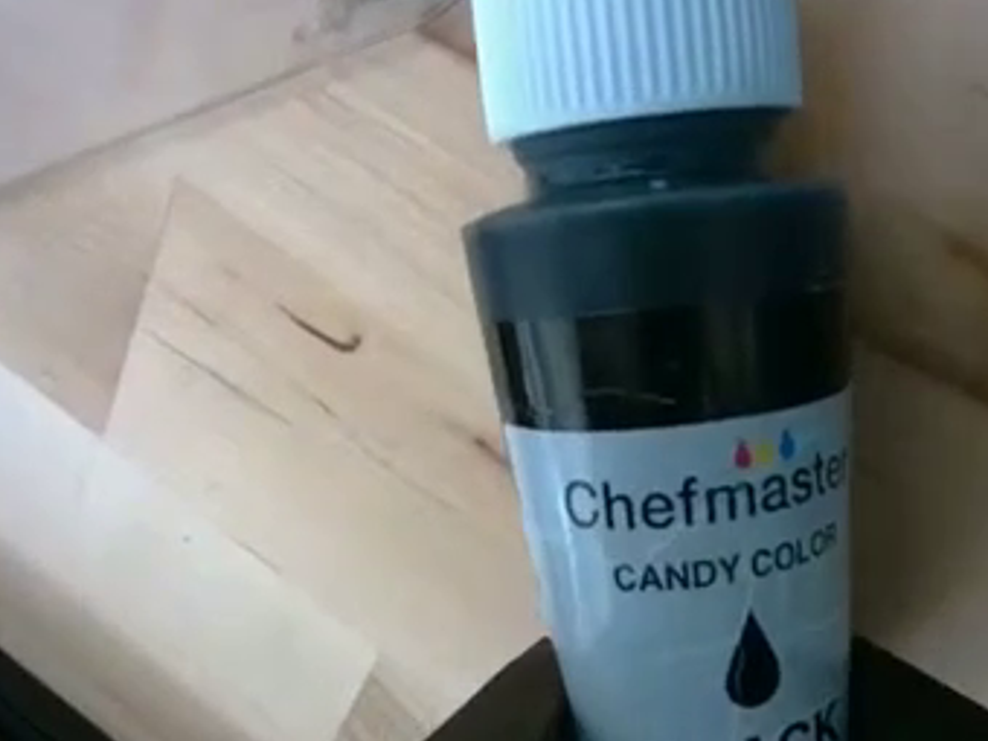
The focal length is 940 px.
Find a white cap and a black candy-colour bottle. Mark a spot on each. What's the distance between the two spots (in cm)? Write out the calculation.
White cap: pixel (605, 47), depth ~ 7.0 cm
Black candy-colour bottle: pixel (658, 274), depth ~ 7.1 cm
Gap across the image ~ 1.7 cm
Depth gap = 7.1 - 7.0 = 0.1 cm
Straight-line distance = sqrt(gap across the image**2 + depth gap**2) = sqrt(1.7**2 + 0.1**2) = 1.7 cm
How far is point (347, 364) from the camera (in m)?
0.12
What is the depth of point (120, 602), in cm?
15.5
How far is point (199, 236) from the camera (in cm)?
12.7
